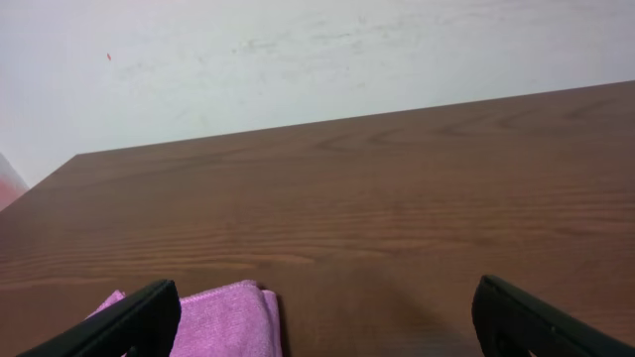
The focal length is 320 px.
**Question:** Ignoring left-right and up-down, how far ahead of the fingers along the gripper's axis is the purple cloth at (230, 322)? Measure in cm.
**Answer:** approximately 9.8 cm

**Question:** What two moves in the plane perpendicular to the gripper's axis would put the TCP in line with the purple cloth? Measure in cm.
**Answer:** 6.7 cm to the left, then 13.1 cm down

